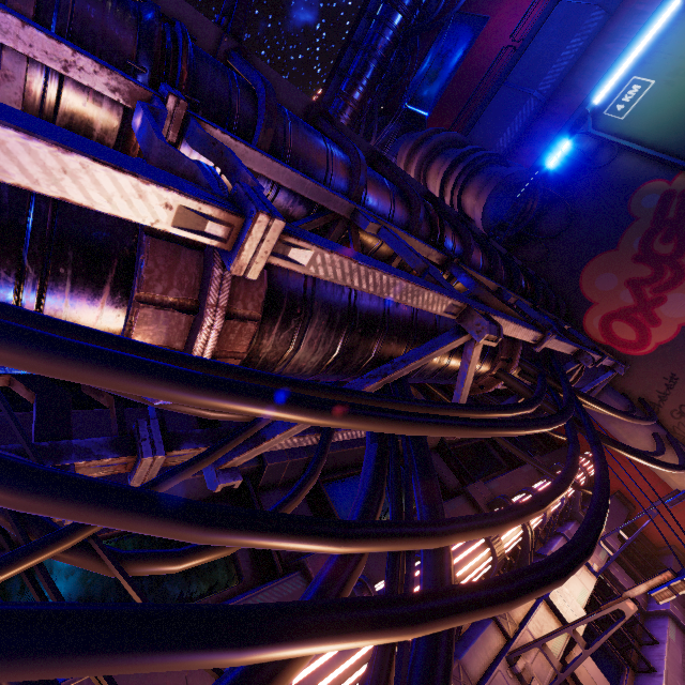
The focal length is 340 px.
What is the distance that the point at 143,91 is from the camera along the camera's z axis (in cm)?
279

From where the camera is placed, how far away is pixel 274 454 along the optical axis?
592 centimetres

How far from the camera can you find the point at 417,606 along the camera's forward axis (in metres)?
1.22

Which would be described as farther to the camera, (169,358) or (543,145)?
(543,145)

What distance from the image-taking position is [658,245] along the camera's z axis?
1262 centimetres

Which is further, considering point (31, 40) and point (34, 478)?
point (31, 40)

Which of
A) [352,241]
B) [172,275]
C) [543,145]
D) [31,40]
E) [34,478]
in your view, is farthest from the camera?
[543,145]

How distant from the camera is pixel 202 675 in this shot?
11.3 feet

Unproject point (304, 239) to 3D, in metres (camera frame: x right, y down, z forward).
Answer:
(-0.21, -0.58, 1.91)

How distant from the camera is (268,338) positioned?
2.50 metres

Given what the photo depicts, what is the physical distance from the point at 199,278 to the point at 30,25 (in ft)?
7.27

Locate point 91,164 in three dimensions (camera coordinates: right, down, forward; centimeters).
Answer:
(-90, -64, 123)

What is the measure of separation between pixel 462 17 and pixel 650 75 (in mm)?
27984

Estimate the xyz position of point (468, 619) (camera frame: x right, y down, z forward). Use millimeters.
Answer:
(492, 1082, 1339)

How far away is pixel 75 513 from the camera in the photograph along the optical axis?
3.45ft

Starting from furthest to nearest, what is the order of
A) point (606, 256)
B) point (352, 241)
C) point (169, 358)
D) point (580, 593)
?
1. point (606, 256)
2. point (580, 593)
3. point (352, 241)
4. point (169, 358)

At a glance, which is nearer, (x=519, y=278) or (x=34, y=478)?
(x=34, y=478)

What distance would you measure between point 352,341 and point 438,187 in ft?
48.6

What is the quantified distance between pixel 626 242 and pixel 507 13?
2837cm

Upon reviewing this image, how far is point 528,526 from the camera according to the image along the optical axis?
773cm

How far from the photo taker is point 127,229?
1790 mm

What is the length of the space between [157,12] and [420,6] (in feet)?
133

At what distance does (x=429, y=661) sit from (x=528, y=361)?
5253 millimetres
